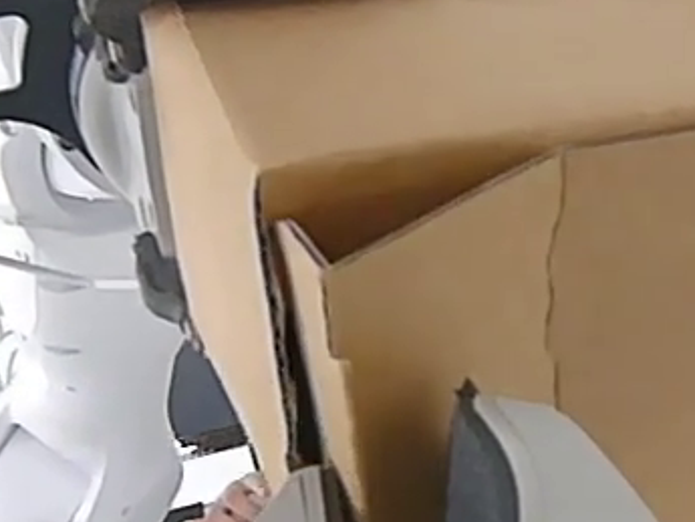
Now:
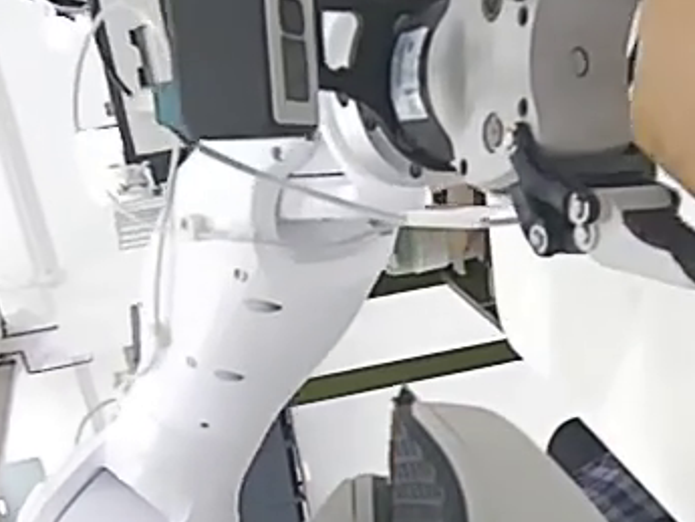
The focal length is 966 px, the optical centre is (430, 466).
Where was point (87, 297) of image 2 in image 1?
hidden
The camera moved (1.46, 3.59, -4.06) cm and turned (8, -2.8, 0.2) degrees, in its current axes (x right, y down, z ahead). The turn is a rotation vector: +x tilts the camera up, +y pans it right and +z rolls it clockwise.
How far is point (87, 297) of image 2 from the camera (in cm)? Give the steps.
Match in image 1: hidden, so can't triangulate
Depth by eye ≈ 629.9 cm
